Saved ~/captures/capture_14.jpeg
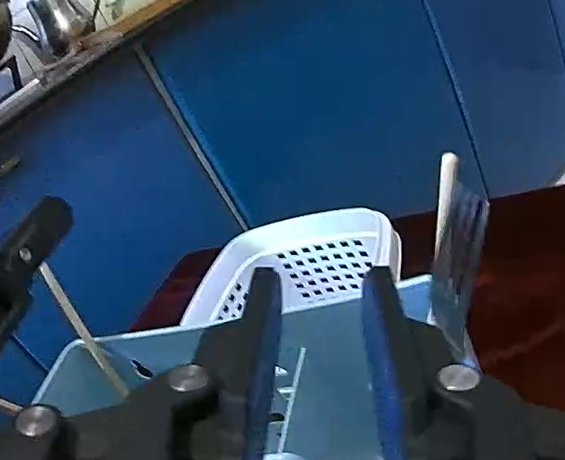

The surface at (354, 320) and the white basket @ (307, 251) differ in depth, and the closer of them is the surface at (354, 320).
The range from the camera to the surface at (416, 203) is 91.1 cm.
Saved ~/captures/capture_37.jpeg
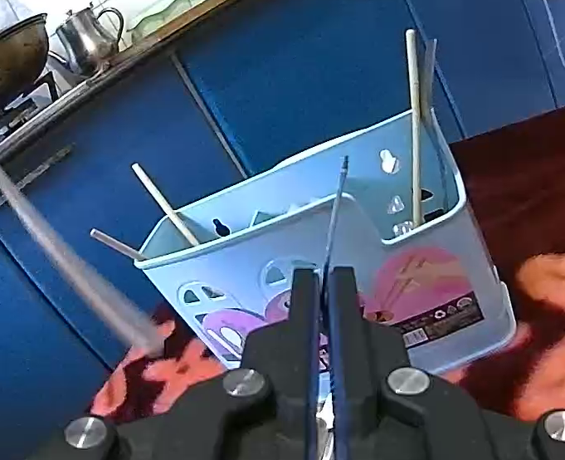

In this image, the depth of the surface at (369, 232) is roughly 24.6 cm.
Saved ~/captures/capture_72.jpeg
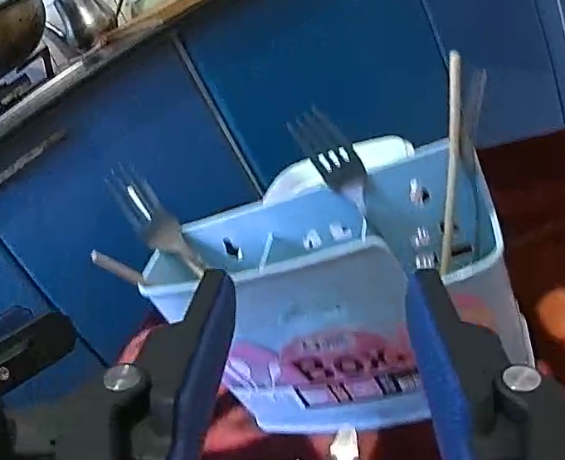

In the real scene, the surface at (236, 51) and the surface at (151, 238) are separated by 51.5 cm, point to point.
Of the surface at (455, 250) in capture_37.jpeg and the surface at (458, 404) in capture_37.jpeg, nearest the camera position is the surface at (458, 404) in capture_37.jpeg.
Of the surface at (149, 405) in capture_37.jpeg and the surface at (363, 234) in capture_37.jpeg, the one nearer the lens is the surface at (363, 234) in capture_37.jpeg.
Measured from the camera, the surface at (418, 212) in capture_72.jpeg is 27.4 cm away.
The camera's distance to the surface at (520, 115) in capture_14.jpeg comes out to 99.7 cm.
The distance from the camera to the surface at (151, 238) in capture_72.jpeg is 30.4 cm.
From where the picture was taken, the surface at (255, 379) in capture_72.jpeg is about 29.5 cm away.
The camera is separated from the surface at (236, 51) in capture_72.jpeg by 73.9 cm.
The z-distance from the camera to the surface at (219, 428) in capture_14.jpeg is 7.6 cm.
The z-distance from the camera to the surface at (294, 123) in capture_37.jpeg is 85.1 cm.
